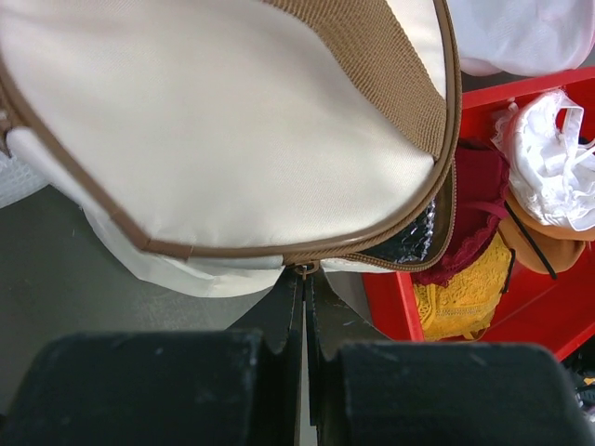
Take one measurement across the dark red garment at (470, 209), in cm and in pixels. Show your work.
Actual span ≈ 12.6 cm
Edges: (444, 285), (493, 148)
Span in pixels = √((493 - 444)² + (285 - 148)²) = 145 px
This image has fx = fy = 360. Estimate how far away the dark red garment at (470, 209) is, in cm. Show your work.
Depth = focal length · actual span / span in pixels = 360 · 12.6 / 145 = 31.3 cm
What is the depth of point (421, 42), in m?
0.146
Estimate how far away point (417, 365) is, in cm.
3.2
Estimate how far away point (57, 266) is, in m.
0.249
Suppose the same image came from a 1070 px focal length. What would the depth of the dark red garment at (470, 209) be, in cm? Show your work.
Depth = focal length · actual span / span in pixels = 1070 · 12.6 / 145 = 93.0 cm
